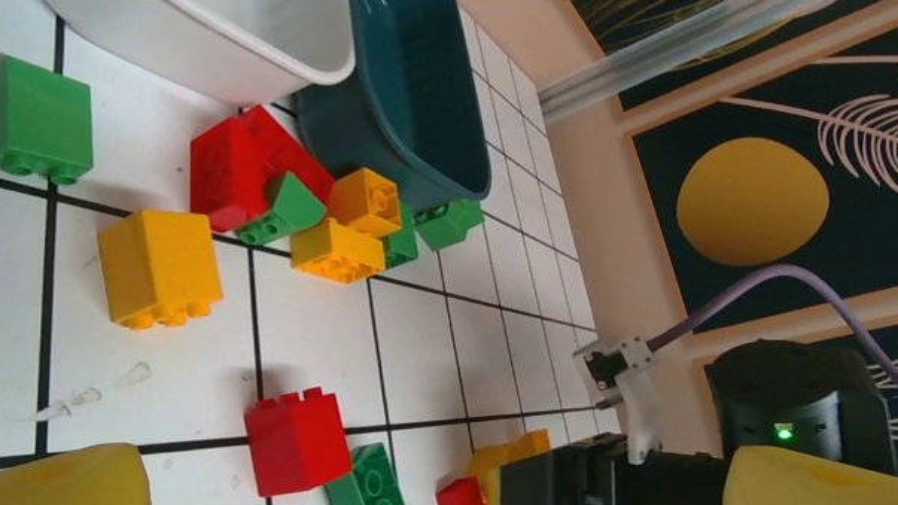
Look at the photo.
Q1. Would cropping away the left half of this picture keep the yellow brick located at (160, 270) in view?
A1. no

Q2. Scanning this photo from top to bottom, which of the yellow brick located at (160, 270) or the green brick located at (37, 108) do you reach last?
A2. the yellow brick

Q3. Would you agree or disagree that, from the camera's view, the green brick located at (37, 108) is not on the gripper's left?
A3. disagree

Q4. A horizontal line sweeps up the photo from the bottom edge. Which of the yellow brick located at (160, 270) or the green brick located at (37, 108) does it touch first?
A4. the yellow brick

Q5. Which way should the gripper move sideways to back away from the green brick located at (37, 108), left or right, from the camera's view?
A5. right

